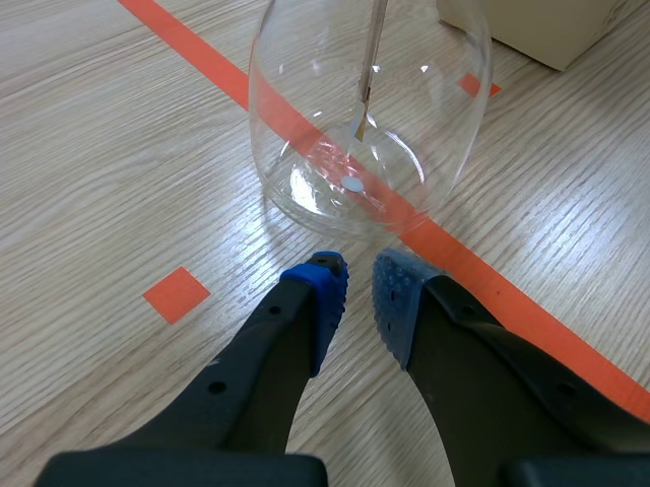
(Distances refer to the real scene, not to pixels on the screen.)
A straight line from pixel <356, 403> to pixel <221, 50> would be nine inches long.
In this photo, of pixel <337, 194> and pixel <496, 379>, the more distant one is pixel <337, 194>.
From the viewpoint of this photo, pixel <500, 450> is three inches away.
